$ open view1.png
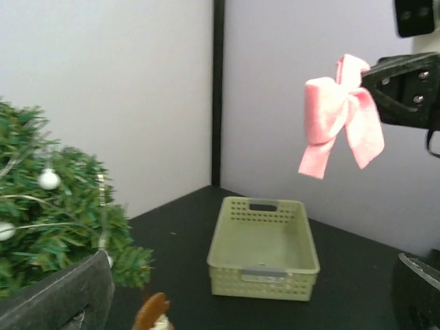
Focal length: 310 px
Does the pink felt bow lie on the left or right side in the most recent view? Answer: Right
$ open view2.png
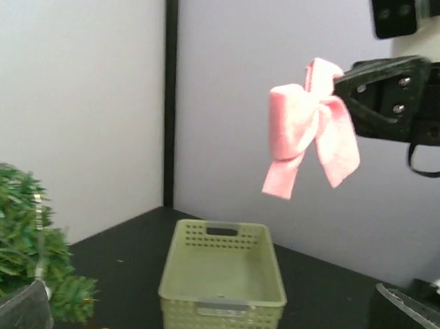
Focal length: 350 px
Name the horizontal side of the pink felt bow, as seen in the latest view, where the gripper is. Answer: Left
